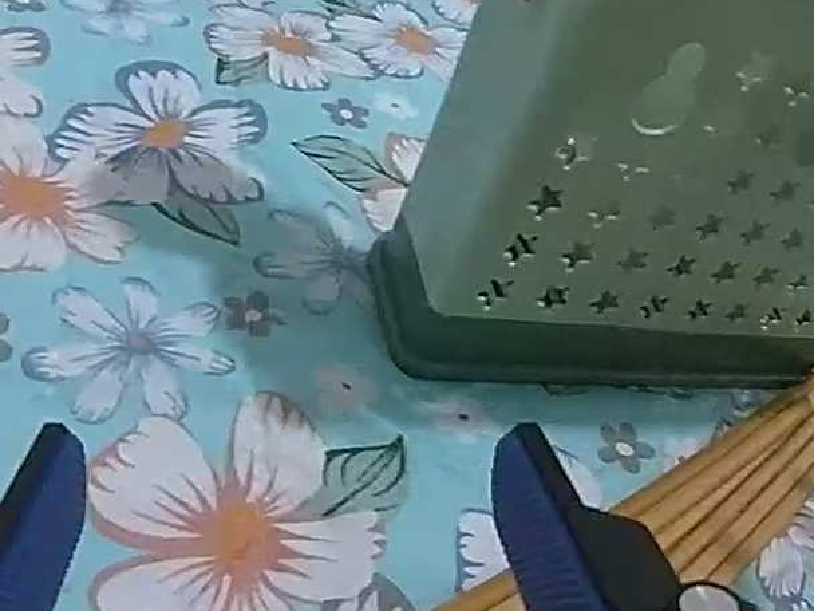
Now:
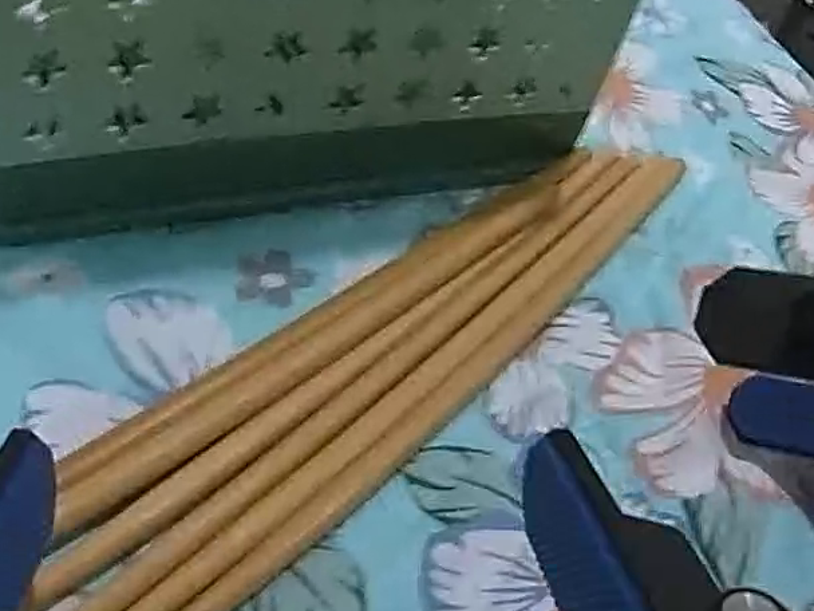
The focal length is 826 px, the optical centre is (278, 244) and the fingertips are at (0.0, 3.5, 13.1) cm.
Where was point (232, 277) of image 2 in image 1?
[596, 440]
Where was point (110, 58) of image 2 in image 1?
[567, 251]
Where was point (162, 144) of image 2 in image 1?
[568, 321]
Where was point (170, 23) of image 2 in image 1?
[620, 235]
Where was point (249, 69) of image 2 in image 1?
[651, 277]
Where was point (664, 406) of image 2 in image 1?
out of view
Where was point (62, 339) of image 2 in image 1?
[482, 473]
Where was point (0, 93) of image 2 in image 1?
[479, 260]
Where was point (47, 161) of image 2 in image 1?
[482, 318]
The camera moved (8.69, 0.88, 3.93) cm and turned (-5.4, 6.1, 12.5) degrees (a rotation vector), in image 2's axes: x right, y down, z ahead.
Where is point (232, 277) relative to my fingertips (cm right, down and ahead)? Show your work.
In image 1: (596, 440)
Lens distortion: too large to triangulate
Depth by eye: about 19.6 cm
Right of the camera = (x - centre x) * depth / focal length = (232 - 278) * 19.6 / 826 = -1.1 cm
Down from the camera = (y - centre y) * depth / focal length = (277 - 244) * 19.6 / 826 = 0.8 cm
Offset = (right, down, depth) - fingertips = (-1.1, 0.8, 19.6) - (0.0, 3.5, 13.1) = (-1.1, -2.7, 6.5) cm
If I closed now, would that point be between the fingertips? no
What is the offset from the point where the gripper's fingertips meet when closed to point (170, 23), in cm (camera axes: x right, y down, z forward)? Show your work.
In image 1: (620, 235)
Lens distortion: too large to triangulate
Depth by eye: about 17.1 cm
Right of the camera = (x - centre x) * depth / focal length = (170 - 278) * 17.1 / 826 = -2.2 cm
Down from the camera = (y - centre y) * depth / focal length = (23 - 244) * 17.1 / 826 = -4.6 cm
Offset = (right, down, depth) - fingertips = (-2.2, -4.6, 17.1) - (0.0, 3.5, 13.1) = (-2.2, -8.1, 4.0) cm
If I closed now, would that point be between the fingertips? no
